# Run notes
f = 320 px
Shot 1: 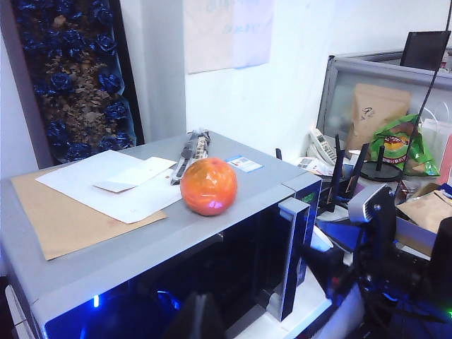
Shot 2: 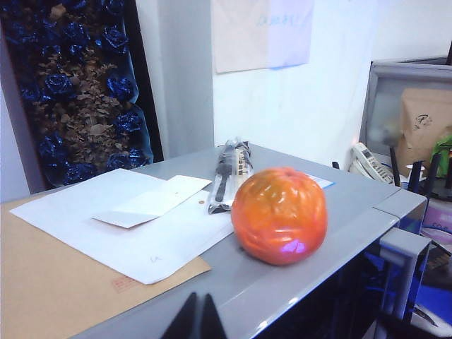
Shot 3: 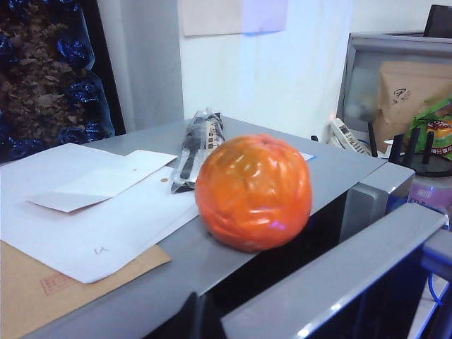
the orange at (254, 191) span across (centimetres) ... 7.4
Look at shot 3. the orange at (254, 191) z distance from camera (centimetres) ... 18.3
